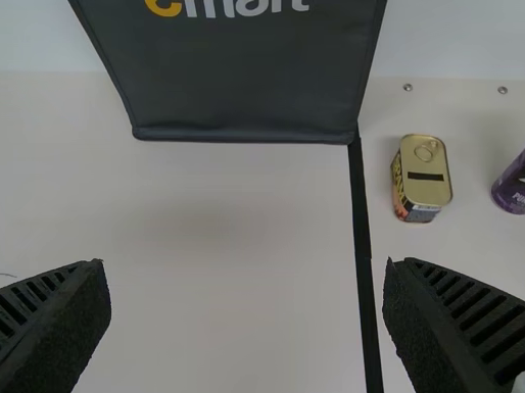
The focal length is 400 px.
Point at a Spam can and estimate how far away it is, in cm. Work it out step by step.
Location: (419, 167)
Edges: (419, 134), (423, 221)
Apparent size = sqrt((423 - 419)^2 + (221 - 134)^2) = 87 px
True size ≈ 10.9 cm
Distance = focal length * true size / apparent size = 400 * 10.9 / 87 = 50.1 cm
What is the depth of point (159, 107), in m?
0.497
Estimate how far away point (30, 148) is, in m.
0.536
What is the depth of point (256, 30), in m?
0.397
